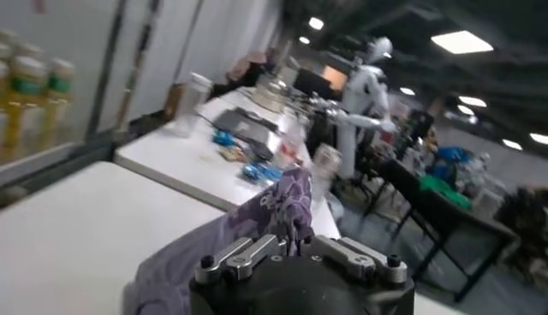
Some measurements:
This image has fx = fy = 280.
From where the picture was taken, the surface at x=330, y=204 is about 2.46m away.
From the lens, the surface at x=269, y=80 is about 2.20m away.
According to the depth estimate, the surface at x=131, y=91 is 0.67m from the camera.
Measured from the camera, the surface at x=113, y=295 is 0.34m away.
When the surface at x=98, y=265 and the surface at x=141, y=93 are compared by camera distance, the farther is the surface at x=141, y=93.
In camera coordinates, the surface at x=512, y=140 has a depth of 6.64m.
